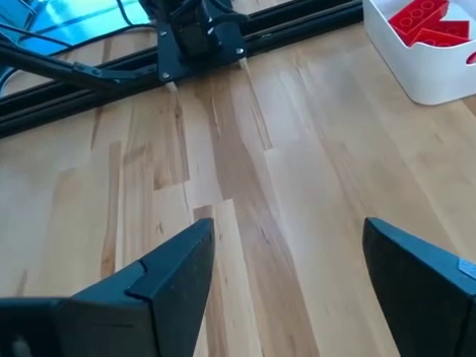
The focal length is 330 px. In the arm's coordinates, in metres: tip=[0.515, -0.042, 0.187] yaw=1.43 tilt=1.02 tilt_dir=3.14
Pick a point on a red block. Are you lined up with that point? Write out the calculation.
Red block: pixel (424, 10)
Where the gripper would land if lowered vertically: (328, 340)
Error right in the image ≈ 0.163 m
Error up in the image ≈ 0.352 m
Image right, in the arm's axes = (cos(yaw), sin(yaw)) = (cos(1.43), sin(1.43)) = (0.140, 0.990)
Image up, in the arm's axes = (-sin(yaw), cos(yaw)) = (-0.990, 0.140)
Move = error right × image right + error up × image up = 0.163 × (0.140, 0.990) + 0.352 × (-0.990, 0.140) = (-0.326, 0.211) m
Target = tip + move = (0.515, -0.042) + (-0.326, 0.211) = (0.189, 0.169) m
Distance to move = √((-0.326)² + 0.211²) = 0.388 m
Lined up (within 0.02 m)? 0.388 ≥ 0.02, so no
